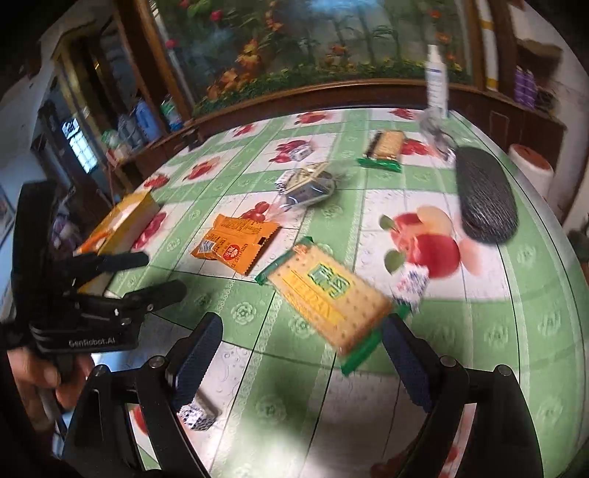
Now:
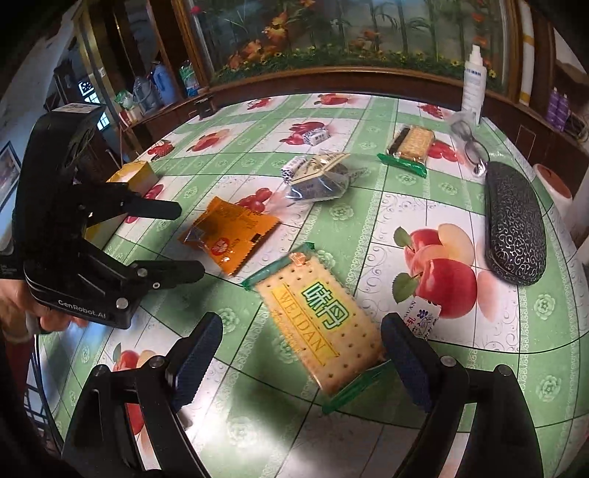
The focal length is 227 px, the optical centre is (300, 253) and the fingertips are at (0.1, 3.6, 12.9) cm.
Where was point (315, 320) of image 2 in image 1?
[322, 293]
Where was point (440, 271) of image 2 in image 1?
[424, 243]
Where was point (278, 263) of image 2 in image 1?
[284, 257]
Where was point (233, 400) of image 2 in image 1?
[259, 380]
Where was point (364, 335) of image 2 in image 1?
[365, 298]
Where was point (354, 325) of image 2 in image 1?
[355, 291]
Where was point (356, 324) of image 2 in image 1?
[357, 291]
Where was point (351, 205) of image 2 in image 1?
[339, 204]
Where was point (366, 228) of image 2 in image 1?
[354, 220]
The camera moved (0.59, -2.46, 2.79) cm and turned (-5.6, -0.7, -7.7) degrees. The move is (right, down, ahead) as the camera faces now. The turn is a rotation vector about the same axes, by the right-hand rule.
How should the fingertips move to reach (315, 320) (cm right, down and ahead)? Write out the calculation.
Match in image 1: (322, 293)
Lens distortion: small
Corrected for the turn = (322, 293) rotated by (5.6, 0.7, 7.7) degrees = (320, 273)
Disparity in y = 273 − 320 = -47 px
Pixels from centre = 273 − 253 = 20 px
Depth = (focal length × move down − pixels from centre × move ahead) ÷ disparity = (227 × (-2.46) − 20 × 2.79) ÷ (-47) = (-558.42 − 55.8) ÷ (-47) = -614.22 ÷ (-47) = 13.1 cm
Right of the camera = (x − centre x) × depth ÷ focal length = (315 − 300) × 13.1 ÷ 227 = 0.9 cm
Down from the camera = (y − centre y) × depth ÷ focal length = (320 − 253) × 13.1 ÷ 227 = 3.9 cm
Offset = (right, down, depth) − fingertips = (0.9, 3.9, 13.1) − (0.1, 3.6, 12.9) = (0.8, 0.3, 0.2) cm
Between the fingers? yes
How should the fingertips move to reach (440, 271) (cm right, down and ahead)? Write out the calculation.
Match in image 1: (424, 243)
Lens distortion: large, but it has little effect on this depth
Corrected for the turn = (424, 243) rotated by (5.6, 0.7, 7.7) degrees = (430, 238)
Disparity in y = 238 − 271 = -33 px
Pixels from centre = 238 − 253 = -15 px
Depth = (focal length × move down − pixels from centre × move ahead) ÷ disparity = (227 × (-2.46) − (-15) × 2.79) ÷ (-33) = (-558.42 − (-41.85)) ÷ (-33) = -516.57 ÷ (-33) = 15.7 cm
Right of the camera ≈ 11.3 cm
Down from the camera ≈ 1.4 cm
Offset = (right, down, depth) − fingertips = (11.3, 1.4, 15.7) − (0.1, 3.6, 12.9) = (11.2, -2.2, 2.8) cm
Between the fingers? no
